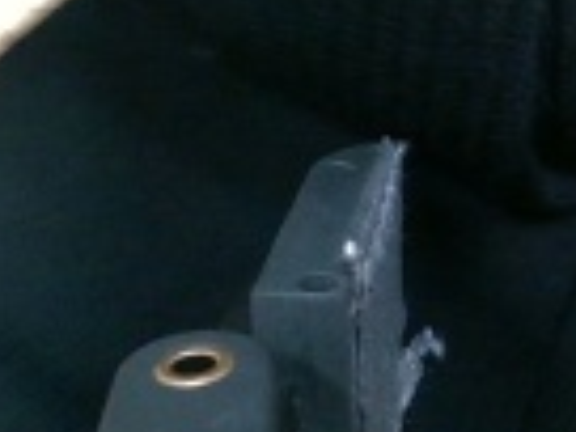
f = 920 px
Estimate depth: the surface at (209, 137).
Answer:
The distance from the camera to the surface at (209, 137) comes out to 121 mm.
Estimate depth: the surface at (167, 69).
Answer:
The distance from the camera to the surface at (167, 69) comes out to 131 mm.
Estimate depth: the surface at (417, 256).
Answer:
The distance from the camera to the surface at (417, 256) comes out to 106 mm.
